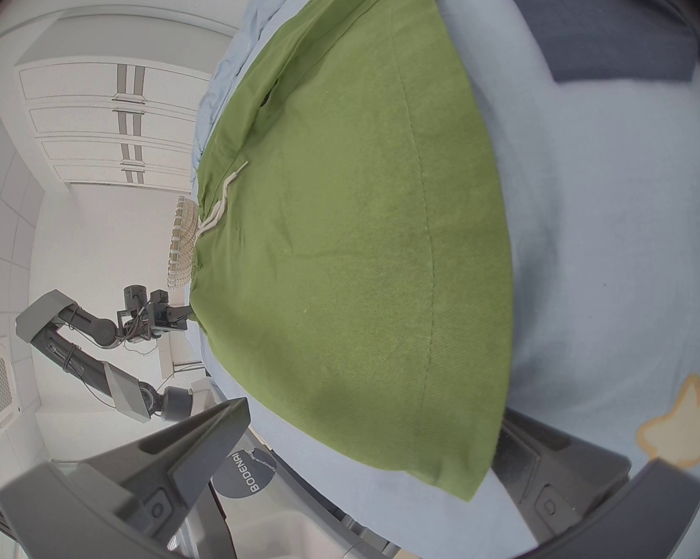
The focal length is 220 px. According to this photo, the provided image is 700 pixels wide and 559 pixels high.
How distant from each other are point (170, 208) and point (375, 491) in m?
3.082

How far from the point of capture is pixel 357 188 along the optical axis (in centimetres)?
10.7

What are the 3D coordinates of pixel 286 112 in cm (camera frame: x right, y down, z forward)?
(-5.6, -15.1, 16.9)

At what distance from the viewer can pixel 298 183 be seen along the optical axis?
0.484 feet

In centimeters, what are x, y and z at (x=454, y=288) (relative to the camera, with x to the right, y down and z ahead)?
(3.4, 0.3, 6.7)

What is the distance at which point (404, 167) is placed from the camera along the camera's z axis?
0.086 meters

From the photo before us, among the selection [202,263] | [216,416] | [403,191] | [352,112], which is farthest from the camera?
[202,263]

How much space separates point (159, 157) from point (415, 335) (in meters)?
2.419

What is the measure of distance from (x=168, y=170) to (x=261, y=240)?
2439 mm

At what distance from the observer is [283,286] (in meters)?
0.147

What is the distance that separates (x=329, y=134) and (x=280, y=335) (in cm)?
13.2

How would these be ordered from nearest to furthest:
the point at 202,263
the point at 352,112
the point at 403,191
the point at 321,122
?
1. the point at 403,191
2. the point at 352,112
3. the point at 321,122
4. the point at 202,263

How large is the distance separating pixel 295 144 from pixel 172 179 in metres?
2.591

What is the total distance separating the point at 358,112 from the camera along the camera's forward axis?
0.106 m

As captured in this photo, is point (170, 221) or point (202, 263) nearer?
point (202, 263)

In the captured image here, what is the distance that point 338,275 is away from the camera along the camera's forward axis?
0.112 metres

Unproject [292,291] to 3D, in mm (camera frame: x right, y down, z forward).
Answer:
(-37, 7, 139)

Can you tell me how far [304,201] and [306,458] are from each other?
204 mm

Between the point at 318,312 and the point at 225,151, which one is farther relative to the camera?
the point at 225,151

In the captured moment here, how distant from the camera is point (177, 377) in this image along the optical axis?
252.1 centimetres

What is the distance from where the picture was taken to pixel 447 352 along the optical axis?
6.5cm

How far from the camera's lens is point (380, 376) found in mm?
84

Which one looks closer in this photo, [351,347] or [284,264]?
[351,347]
